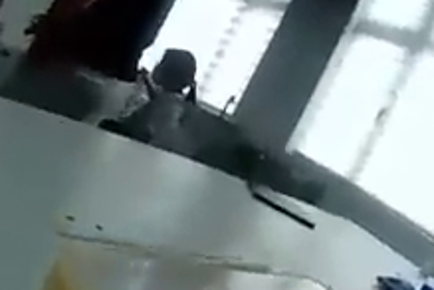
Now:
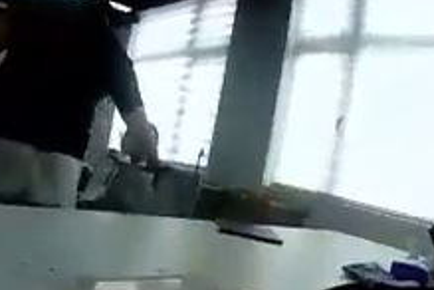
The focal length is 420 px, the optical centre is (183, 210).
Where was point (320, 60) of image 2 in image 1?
[379, 46]
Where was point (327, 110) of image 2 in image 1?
[373, 97]
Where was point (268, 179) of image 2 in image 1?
[292, 147]
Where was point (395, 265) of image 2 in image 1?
[425, 288]
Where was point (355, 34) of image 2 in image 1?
[422, 34]
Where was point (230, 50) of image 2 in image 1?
[289, 8]
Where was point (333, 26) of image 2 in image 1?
[402, 19]
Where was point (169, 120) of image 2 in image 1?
[206, 58]
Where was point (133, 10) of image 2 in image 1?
out of view
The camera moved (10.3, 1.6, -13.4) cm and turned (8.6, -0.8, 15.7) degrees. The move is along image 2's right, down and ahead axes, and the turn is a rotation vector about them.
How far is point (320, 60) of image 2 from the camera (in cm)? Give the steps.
In image 1: (379, 46)
Lens distortion: too large to triangulate
Depth: about 288.4 cm
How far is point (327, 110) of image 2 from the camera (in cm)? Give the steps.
In image 1: (373, 97)
Lens distortion: too large to triangulate
Depth: about 282.7 cm
